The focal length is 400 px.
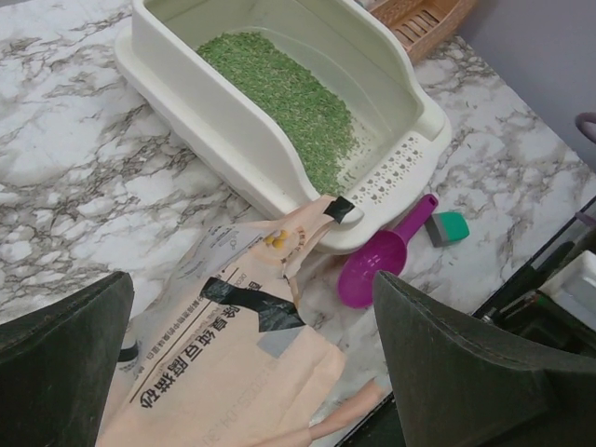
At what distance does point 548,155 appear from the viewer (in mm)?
713

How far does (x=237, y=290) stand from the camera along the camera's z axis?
0.304 metres

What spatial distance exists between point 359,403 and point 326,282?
23.5 cm

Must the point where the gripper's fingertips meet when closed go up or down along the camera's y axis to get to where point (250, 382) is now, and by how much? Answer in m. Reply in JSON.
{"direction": "down", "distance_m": 0.083}

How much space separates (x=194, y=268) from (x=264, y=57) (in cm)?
39.0

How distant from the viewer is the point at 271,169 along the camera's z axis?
0.425 meters

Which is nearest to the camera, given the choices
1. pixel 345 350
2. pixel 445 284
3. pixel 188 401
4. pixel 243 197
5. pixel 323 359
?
pixel 188 401

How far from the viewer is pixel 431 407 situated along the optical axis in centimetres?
9.8

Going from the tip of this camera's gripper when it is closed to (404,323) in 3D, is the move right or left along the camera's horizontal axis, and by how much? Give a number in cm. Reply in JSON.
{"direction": "right", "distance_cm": 4.8}

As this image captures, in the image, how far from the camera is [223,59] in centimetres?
57.9

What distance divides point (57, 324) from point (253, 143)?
34.6 cm

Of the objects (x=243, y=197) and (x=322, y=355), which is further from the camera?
(x=243, y=197)

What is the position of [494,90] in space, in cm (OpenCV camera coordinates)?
(35.1, -23.9, 74.7)

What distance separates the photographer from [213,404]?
0.813 ft

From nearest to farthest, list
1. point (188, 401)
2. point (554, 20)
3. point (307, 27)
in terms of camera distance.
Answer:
1. point (188, 401)
2. point (307, 27)
3. point (554, 20)

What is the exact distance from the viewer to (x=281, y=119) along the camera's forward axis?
56.2 cm

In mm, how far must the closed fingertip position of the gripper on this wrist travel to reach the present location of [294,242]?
181

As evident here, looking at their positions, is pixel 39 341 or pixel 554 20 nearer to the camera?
pixel 39 341

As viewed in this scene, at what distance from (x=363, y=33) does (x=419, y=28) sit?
0.286 metres

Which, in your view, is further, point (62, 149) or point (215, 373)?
point (62, 149)

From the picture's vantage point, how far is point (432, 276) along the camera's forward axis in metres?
0.545

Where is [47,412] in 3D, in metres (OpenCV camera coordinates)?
(-0.057, 0.043, 0.087)

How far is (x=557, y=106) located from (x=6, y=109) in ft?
2.841

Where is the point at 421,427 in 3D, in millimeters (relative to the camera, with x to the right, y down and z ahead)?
(31, 52, 104)

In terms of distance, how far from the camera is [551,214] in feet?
2.151

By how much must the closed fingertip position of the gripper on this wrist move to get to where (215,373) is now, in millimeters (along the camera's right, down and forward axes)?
(-37, 78, 110)

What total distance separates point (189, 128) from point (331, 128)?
0.752 ft
